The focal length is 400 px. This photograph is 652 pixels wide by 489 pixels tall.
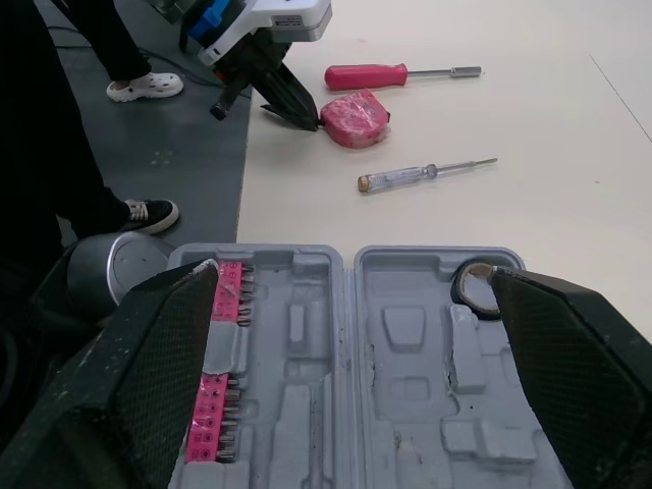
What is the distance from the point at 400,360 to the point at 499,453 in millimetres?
72

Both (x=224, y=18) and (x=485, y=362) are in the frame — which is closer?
(x=485, y=362)

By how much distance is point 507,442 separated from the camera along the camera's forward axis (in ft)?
0.716

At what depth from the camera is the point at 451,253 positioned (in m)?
0.285

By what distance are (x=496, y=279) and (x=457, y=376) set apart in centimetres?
16.1

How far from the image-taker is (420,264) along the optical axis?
0.941ft

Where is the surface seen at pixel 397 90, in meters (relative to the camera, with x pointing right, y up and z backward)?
(0.075, 0.166, -0.421)

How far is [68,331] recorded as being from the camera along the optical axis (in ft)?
0.943

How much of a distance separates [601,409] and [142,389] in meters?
0.072

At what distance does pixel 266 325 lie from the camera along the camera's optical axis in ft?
0.860

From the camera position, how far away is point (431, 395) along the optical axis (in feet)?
0.784

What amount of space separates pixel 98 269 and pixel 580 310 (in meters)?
0.337

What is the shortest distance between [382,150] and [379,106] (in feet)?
0.141

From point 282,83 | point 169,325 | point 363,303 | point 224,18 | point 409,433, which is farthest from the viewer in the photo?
point 282,83

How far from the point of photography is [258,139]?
1.235 ft

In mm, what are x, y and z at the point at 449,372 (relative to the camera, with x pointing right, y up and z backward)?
(76, -78, -247)

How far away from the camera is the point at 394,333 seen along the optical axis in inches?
10.19

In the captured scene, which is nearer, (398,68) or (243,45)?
(243,45)

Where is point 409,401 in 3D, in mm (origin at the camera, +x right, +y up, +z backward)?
(49, -92, -237)

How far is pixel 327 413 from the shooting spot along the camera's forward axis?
0.728 feet

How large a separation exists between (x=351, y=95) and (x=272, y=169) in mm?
109

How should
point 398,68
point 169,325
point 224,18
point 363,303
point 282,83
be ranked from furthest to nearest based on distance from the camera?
point 398,68 → point 282,83 → point 224,18 → point 363,303 → point 169,325

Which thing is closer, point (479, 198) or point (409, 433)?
point (409, 433)
